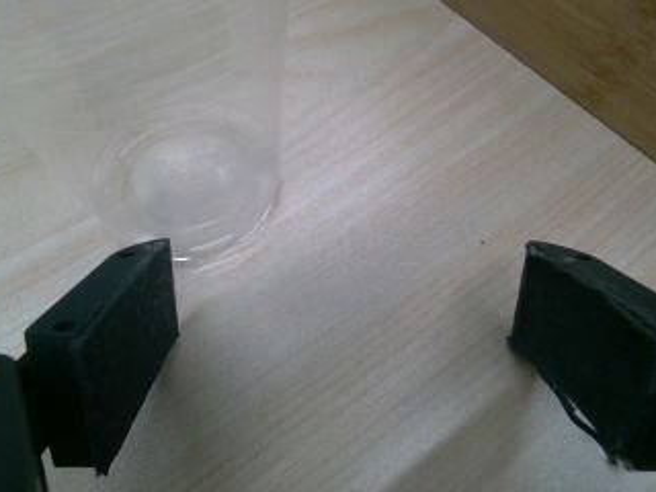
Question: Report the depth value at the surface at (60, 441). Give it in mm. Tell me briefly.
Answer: In this image, the depth of the surface at (60, 441) is roughly 60 mm.

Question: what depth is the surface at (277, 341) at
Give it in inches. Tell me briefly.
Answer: The distance from the camera to the surface at (277, 341) is 4.0 in.

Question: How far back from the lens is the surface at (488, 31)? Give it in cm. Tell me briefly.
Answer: The surface at (488, 31) sits 15.2 cm from the camera.

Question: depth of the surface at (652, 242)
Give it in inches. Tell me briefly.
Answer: From the viewpoint of this photo, the surface at (652, 242) is 4.6 in away.

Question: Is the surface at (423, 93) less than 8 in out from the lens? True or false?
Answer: true

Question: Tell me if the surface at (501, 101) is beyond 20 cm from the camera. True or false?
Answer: false

